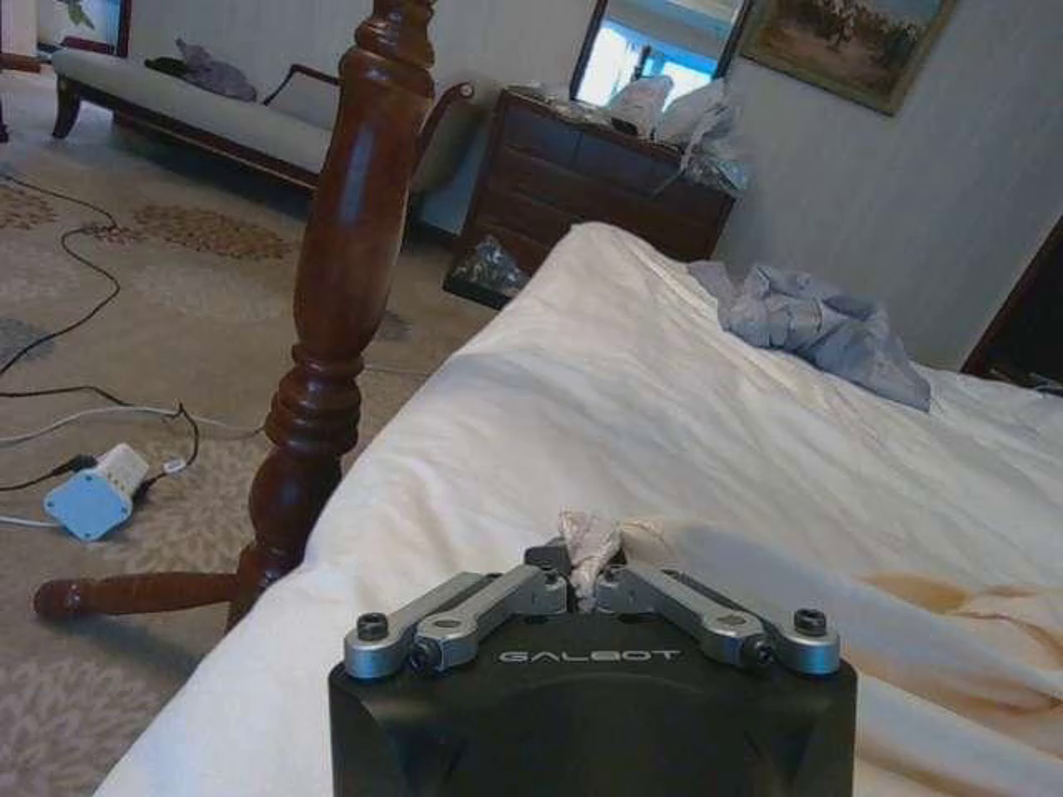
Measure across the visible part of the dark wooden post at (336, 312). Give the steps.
Physical span ≈ 8.4 cm
Edge pixels: (297, 304), (380, 322)
Span in the image = sqrt((380 - 297)^2 + (322 - 304)^2) = 85 px
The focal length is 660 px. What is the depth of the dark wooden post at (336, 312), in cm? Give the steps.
Distance from the camera = focal length * physical span / span in the image = 660 * 8.4 / 85 = 65.2 cm
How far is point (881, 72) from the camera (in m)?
3.106
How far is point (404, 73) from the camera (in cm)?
58.7
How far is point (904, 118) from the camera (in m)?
3.168
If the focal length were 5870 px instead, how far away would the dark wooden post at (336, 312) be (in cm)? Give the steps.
Distance from the camera = focal length * physical span / span in the image = 5870 * 8.4 / 85 = 580.1 cm
